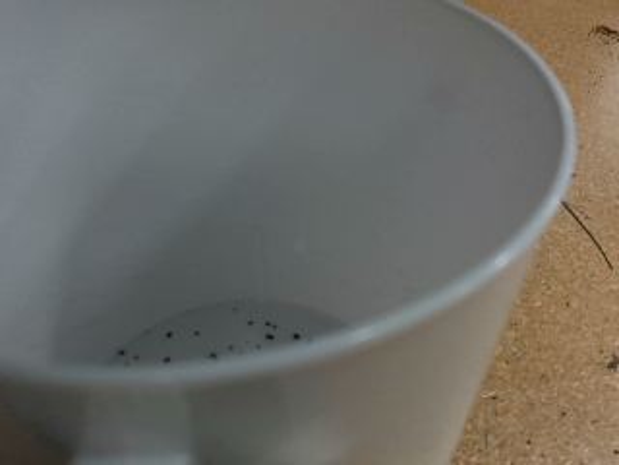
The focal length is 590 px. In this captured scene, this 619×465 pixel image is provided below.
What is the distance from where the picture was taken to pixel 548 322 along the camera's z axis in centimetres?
22.1

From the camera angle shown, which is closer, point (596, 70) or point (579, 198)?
point (579, 198)

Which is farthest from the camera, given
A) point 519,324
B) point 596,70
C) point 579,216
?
point 596,70

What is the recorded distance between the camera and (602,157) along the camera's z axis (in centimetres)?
31.7

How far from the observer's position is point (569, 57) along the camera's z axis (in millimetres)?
414

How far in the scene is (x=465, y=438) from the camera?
18.1cm

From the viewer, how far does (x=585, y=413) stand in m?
0.193

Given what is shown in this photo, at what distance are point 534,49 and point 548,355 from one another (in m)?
0.279

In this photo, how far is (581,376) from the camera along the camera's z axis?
20.4 centimetres

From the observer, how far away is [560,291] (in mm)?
235

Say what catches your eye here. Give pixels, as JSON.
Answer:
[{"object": "cup", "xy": [252, 194]}]

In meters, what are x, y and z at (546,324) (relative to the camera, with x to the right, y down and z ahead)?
(0.084, 0.034, 0.220)

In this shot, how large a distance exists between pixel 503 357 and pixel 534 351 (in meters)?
0.013

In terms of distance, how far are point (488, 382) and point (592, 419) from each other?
0.034m

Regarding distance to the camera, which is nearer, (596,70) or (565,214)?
(565,214)

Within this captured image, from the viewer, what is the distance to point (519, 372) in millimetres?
202

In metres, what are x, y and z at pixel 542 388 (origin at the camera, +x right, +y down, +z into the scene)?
(0.074, 0.052, 0.198)

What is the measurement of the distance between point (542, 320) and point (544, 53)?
26.0cm
